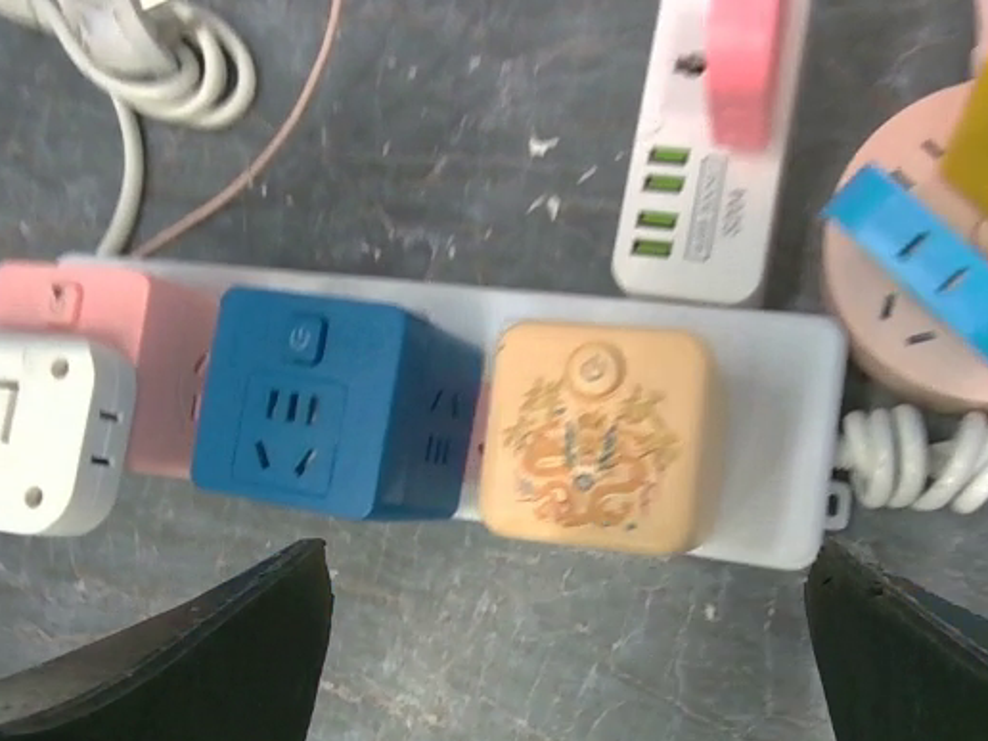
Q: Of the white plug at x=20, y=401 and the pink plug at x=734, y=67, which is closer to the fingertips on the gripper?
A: The pink plug
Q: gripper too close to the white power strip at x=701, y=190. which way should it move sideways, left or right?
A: Left
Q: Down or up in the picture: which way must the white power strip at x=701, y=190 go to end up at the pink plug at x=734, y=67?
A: Up
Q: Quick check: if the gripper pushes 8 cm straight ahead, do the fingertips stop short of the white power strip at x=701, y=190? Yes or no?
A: Yes
